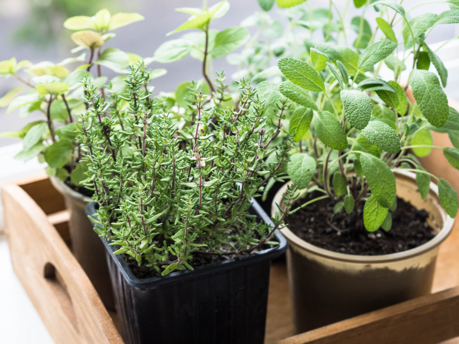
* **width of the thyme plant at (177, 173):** 14.6 centimeters
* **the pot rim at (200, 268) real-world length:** 11.5 centimeters
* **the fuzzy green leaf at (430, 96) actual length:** 4.2 centimeters
